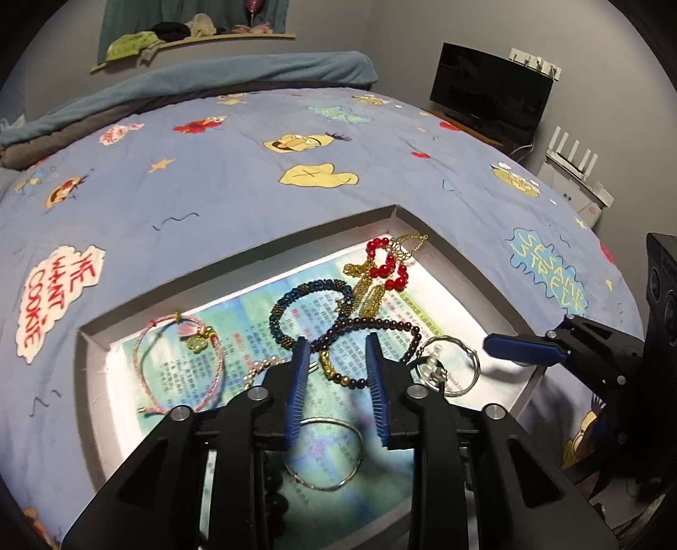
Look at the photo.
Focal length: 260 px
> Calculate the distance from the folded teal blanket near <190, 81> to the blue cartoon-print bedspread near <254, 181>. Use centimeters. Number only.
77.6
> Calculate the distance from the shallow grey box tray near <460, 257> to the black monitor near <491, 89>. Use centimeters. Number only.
144.1
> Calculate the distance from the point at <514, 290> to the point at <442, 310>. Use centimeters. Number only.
10.4
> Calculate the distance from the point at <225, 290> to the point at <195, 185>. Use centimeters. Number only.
19.5
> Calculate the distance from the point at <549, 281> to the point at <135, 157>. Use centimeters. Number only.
69.8
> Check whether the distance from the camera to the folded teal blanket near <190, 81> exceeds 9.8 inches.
Yes.
